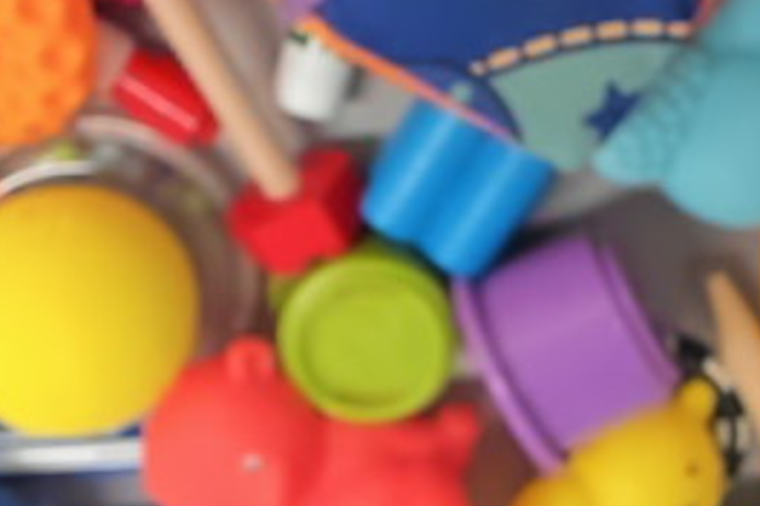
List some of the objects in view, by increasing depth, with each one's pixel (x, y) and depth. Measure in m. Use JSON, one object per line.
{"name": "purple toy cup", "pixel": [559, 340], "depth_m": 0.346}
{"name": "light blue block", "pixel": [444, 188], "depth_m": 0.354}

